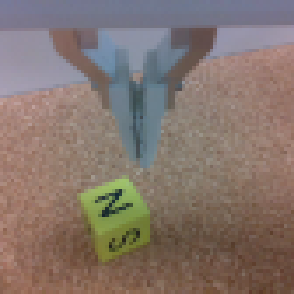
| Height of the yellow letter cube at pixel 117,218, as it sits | 3.8 cm |
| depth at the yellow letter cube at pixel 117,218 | 22.7 cm |
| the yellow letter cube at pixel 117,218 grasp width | 3.7 cm |
